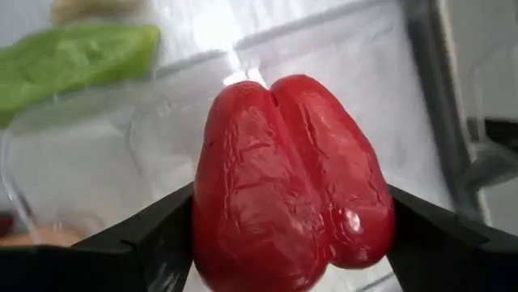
The gripper, to aim squarely at the small red pepper near (292, 182), must move in the image up.
